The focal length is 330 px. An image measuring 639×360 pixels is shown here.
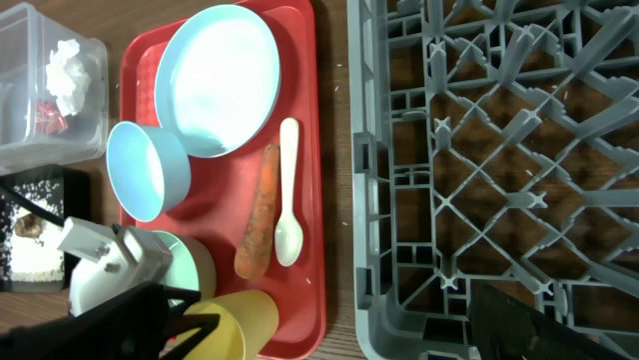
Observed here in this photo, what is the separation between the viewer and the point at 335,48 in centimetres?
35.1

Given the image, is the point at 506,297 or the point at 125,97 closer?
the point at 506,297

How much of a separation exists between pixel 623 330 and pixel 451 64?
0.250m

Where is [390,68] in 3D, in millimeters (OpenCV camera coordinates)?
(74, -110, 321)

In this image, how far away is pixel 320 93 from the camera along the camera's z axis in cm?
35.5

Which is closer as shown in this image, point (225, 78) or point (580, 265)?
point (580, 265)

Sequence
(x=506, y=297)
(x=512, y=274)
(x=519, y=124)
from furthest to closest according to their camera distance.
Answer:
(x=512, y=274) → (x=519, y=124) → (x=506, y=297)

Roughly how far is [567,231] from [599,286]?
0.045m

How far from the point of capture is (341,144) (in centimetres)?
34.2

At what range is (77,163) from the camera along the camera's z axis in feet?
1.667

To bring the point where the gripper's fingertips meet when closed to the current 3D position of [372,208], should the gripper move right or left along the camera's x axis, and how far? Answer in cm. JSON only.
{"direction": "right", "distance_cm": 4.1}

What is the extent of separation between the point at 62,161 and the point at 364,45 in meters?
0.521

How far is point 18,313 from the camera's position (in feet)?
1.789

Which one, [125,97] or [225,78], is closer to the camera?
[225,78]

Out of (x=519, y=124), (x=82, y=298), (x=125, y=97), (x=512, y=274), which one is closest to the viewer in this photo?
(x=519, y=124)

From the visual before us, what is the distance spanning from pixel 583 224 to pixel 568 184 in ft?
0.112

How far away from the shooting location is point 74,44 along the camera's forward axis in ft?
1.472

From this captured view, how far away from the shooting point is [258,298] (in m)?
0.339

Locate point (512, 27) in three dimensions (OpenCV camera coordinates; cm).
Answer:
(16.7, -12.9, 27.3)

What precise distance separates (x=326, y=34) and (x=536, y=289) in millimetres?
304

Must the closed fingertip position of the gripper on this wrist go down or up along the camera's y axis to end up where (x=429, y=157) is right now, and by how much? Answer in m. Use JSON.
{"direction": "up", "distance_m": 0.054}

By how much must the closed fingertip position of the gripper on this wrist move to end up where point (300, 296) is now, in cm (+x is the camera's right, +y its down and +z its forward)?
(-1.7, 9.0, 25.0)

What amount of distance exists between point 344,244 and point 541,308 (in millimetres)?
172

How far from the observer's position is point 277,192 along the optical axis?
0.353m

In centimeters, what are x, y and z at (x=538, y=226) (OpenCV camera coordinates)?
(18.3, 3.9, 26.4)

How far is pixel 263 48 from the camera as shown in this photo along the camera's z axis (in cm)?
37.7

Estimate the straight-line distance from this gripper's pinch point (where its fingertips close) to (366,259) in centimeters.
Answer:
13.6
